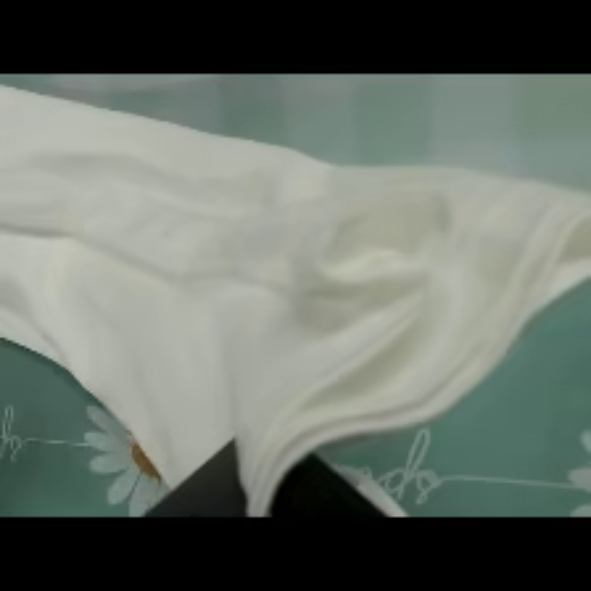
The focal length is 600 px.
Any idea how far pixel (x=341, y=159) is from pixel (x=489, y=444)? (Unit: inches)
It comes to 6.8 in.
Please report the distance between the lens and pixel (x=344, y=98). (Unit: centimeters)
About 32.7 cm.
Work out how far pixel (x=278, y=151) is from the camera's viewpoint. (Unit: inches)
Around 13.3 in.
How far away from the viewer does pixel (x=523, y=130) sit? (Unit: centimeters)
It's about 29.3 cm away.
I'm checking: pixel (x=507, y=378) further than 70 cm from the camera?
nope
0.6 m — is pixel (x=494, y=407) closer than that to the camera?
yep
